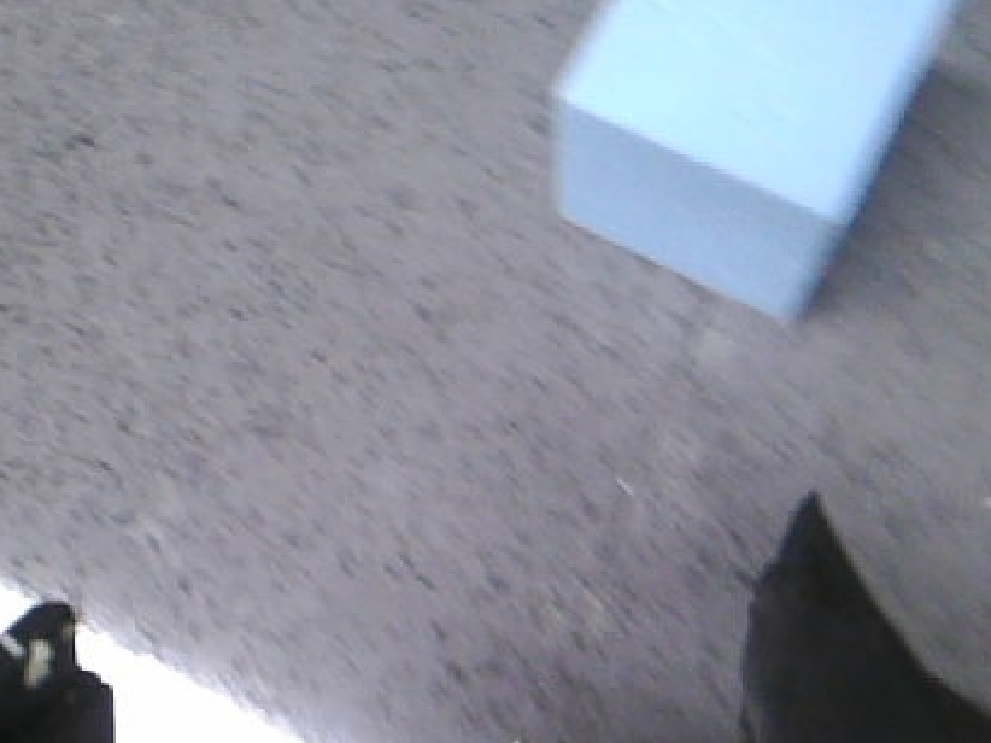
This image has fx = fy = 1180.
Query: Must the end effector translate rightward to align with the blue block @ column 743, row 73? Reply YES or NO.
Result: YES.
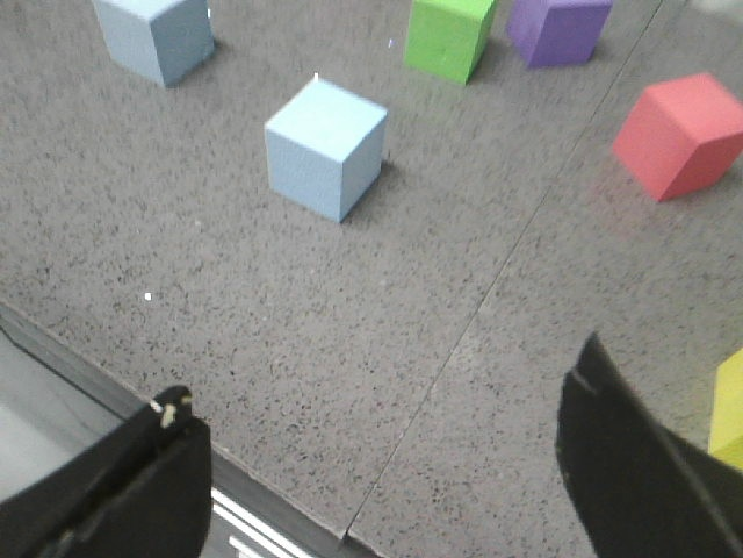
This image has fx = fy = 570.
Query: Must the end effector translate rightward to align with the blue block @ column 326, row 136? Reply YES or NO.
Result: NO.
